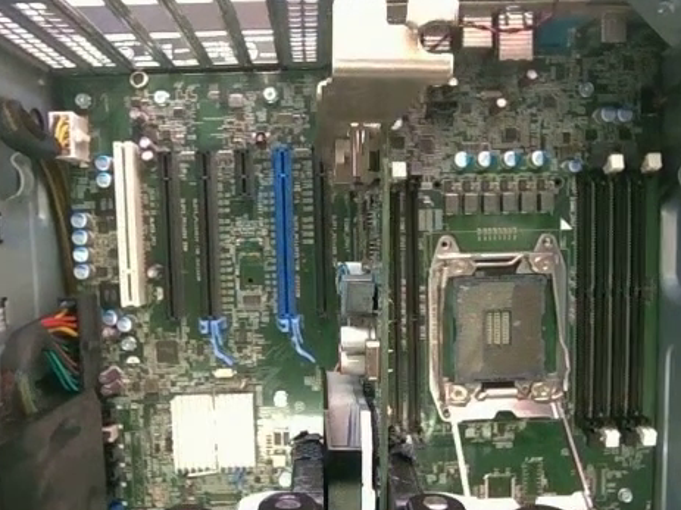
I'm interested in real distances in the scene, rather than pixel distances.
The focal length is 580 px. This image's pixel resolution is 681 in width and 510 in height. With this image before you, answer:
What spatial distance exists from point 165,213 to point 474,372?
189mm

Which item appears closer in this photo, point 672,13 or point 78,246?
point 672,13

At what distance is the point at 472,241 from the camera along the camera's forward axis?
12.57 inches

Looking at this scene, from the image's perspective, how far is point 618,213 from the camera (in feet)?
1.047

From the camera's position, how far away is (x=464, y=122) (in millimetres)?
317

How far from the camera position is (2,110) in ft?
0.806

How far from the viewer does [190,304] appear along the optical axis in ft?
1.029

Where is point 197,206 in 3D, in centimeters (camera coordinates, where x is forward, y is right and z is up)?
(31.0, -7.7, 2.6)

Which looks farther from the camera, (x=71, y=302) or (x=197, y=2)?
(x=71, y=302)

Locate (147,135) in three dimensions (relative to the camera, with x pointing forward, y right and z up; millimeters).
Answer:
(310, -104, 64)

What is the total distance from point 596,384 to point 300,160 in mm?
205

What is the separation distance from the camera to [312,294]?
1.037ft

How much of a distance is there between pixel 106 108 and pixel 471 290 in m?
0.220

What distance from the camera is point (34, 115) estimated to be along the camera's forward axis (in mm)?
288

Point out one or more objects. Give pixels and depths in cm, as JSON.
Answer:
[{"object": "gpu", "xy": [349, 428], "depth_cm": 13.8}, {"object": "open processor socket", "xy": [502, 325], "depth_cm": 32.1}, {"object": "green motherboard", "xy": [234, 260], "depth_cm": 31.4}]

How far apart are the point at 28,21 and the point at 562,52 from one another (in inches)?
10.25

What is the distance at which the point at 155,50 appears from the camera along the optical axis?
27.9 cm

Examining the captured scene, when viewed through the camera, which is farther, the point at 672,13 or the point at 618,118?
the point at 618,118
